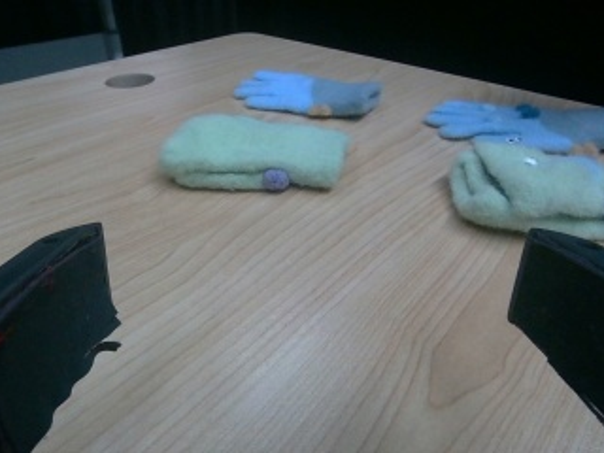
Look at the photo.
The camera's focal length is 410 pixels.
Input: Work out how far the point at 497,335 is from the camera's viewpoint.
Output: 167 millimetres.
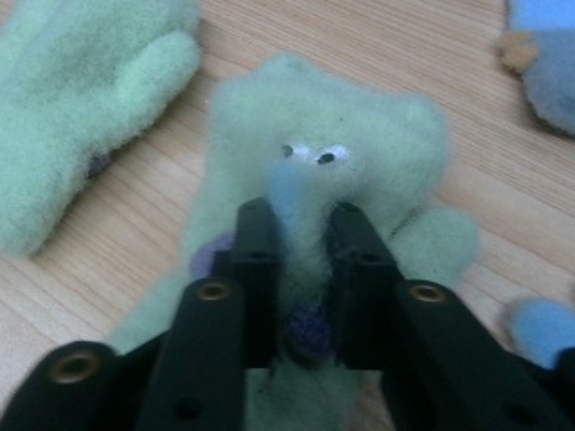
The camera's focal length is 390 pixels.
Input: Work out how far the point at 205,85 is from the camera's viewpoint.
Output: 145 millimetres.
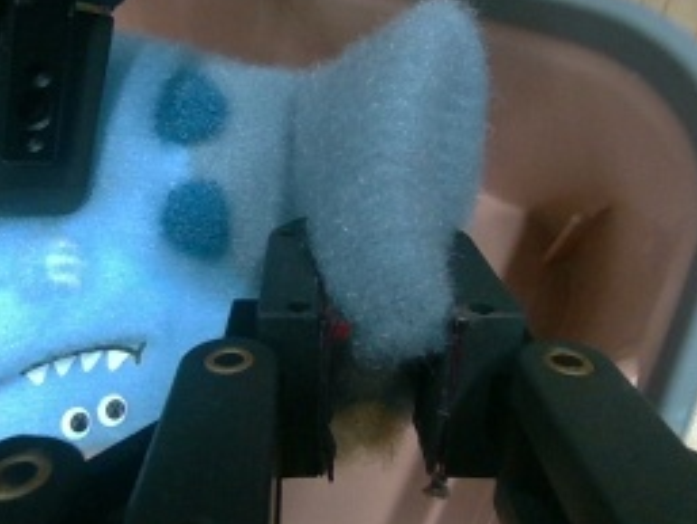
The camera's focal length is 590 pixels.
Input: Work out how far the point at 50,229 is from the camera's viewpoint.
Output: 100 millimetres.
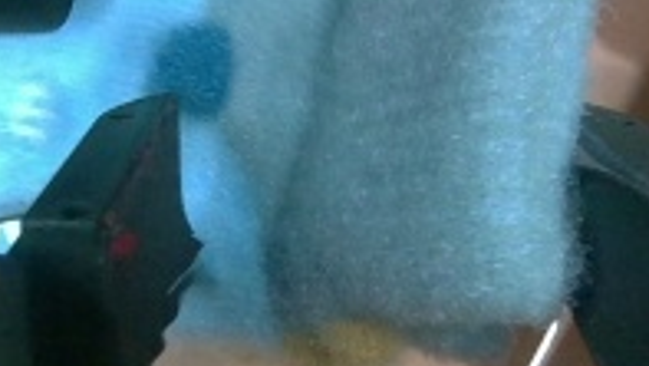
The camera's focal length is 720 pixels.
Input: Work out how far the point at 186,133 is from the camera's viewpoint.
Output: 102 millimetres.
